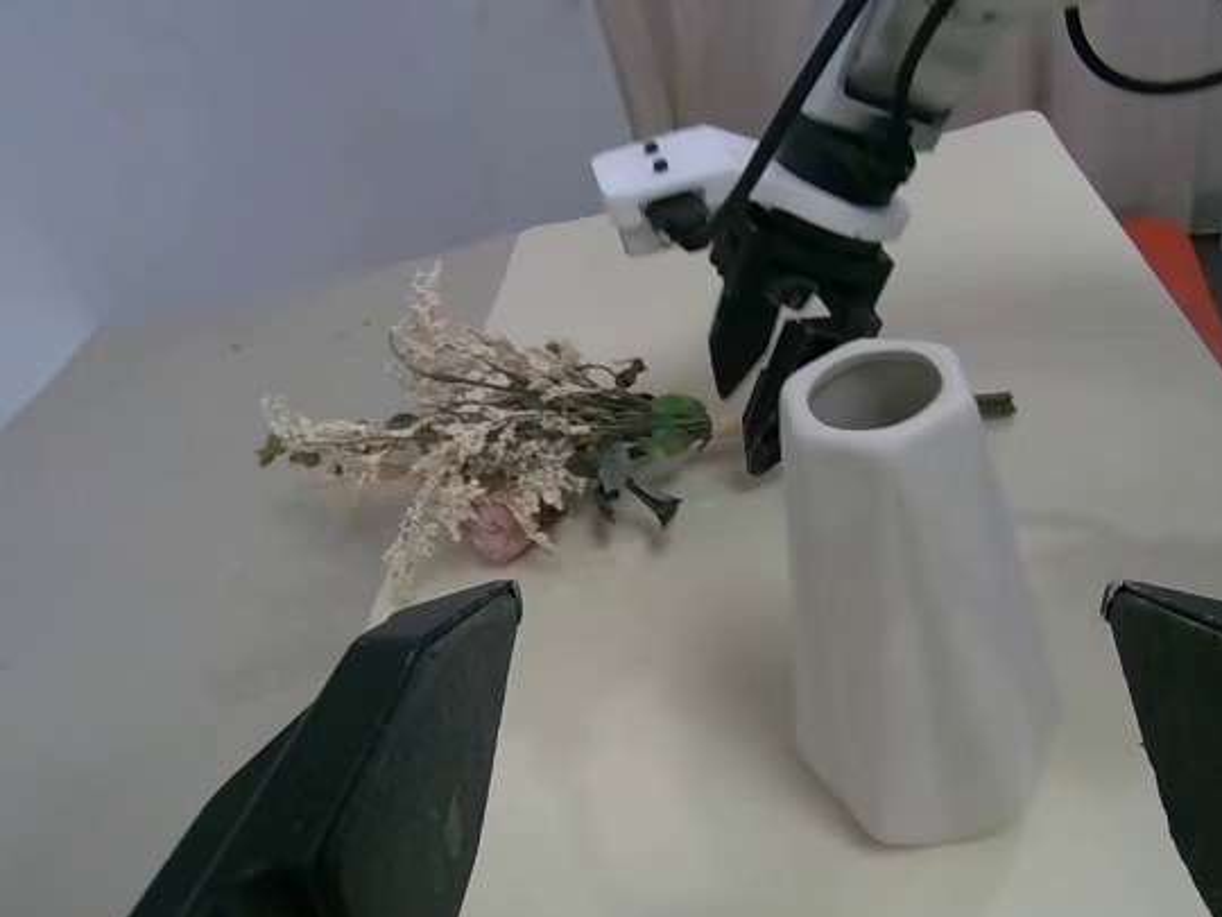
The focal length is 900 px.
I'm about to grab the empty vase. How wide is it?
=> Around 7 cm, I'd say.
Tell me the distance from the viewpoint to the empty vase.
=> The camera is 23 cm from the empty vase.
